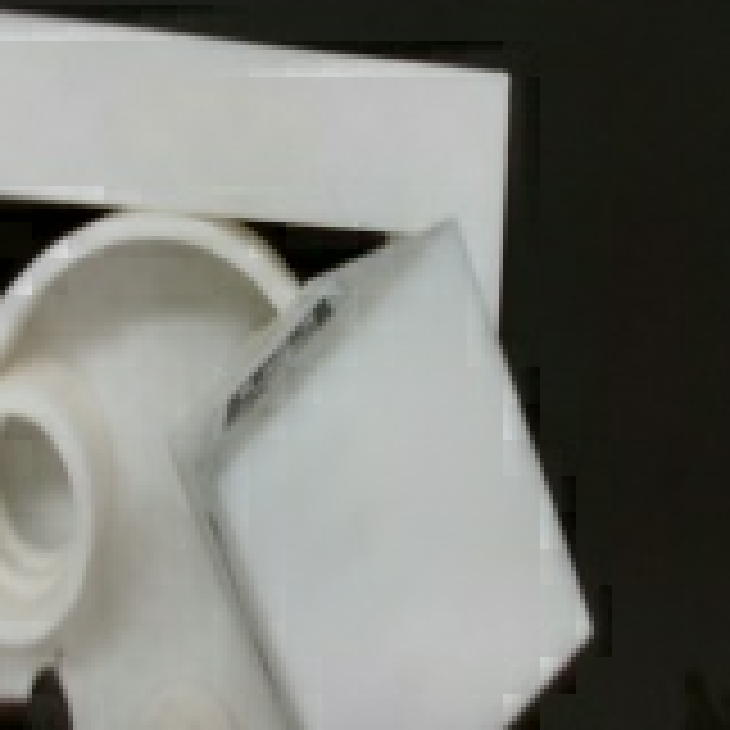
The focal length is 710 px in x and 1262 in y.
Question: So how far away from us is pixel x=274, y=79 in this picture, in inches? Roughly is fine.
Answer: 6 in or so.

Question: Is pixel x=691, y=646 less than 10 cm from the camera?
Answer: no

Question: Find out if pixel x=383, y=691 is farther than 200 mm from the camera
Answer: no

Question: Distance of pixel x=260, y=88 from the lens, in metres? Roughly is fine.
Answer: Approximately 0.15 m.

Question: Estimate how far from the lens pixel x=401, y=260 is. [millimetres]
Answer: Roughly 96 mm from the viewpoint.

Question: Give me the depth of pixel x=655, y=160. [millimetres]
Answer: About 191 mm.

